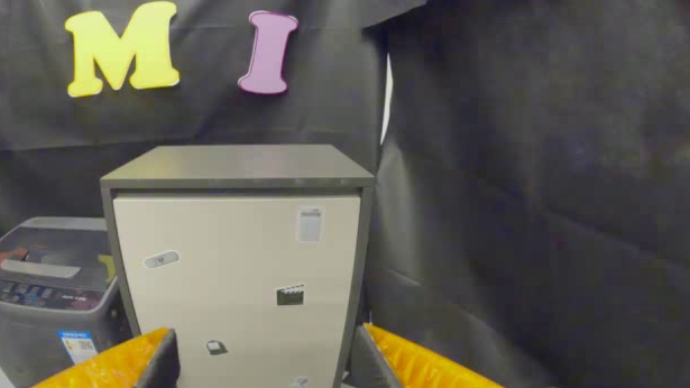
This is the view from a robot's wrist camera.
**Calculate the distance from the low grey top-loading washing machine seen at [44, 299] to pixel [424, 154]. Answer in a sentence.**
Going straight from the low grey top-loading washing machine seen at [44, 299] to pixel [424, 154] covers 96.4 cm.

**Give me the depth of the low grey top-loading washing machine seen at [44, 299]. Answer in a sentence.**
The camera's distance to the low grey top-loading washing machine seen at [44, 299] comes out to 45.1 cm.

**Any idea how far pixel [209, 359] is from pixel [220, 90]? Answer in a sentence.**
A string stretched from pixel [209, 359] to pixel [220, 90] would measure 83.4 cm.

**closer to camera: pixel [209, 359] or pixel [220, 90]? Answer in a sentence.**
Checking pixel [209, 359] against pixel [220, 90], the one with less depth is pixel [209, 359].

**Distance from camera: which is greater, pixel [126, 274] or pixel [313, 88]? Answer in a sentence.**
For pixel [126, 274] versus pixel [313, 88], the deeper object is pixel [313, 88].

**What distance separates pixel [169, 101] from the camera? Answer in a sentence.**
The camera is separated from pixel [169, 101] by 94.3 cm.

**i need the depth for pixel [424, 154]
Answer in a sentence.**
The estimated depth of pixel [424, 154] from the camera is 96.0 cm.

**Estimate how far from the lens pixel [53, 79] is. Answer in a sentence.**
The depth of pixel [53, 79] is 78.6 cm.

